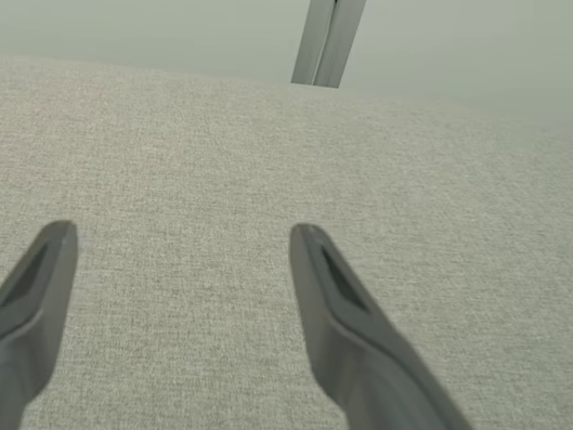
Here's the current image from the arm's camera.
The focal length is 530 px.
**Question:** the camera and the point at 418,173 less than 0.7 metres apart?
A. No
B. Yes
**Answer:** B

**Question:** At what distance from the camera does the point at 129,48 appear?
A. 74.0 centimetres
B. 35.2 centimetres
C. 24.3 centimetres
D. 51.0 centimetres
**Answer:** A

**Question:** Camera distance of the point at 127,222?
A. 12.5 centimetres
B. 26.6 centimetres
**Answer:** B

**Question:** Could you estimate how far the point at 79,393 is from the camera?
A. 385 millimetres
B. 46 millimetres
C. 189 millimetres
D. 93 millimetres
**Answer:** C

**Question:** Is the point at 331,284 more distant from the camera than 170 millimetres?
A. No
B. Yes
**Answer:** A

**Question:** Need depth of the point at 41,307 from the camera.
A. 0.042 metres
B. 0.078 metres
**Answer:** B

